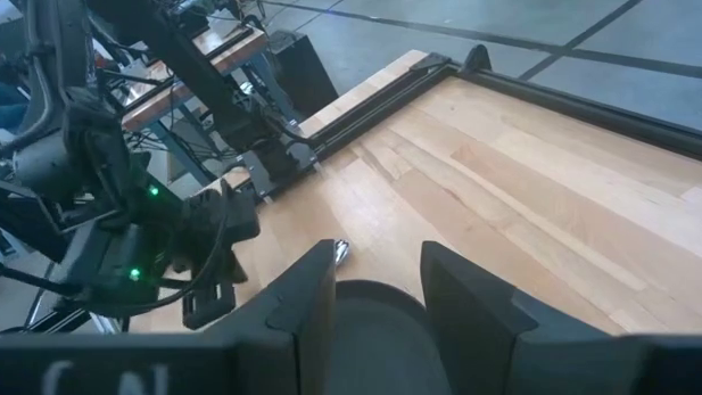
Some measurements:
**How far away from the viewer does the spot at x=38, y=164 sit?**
29.4 cm

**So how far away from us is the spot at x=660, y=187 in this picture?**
37.4 cm

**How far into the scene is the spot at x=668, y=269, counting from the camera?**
32.0 cm

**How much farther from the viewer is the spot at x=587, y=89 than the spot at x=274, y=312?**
170.8 cm

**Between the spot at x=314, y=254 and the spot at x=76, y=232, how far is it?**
31.3 cm

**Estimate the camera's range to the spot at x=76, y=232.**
31.0 cm

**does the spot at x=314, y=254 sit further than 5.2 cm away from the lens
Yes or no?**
Yes

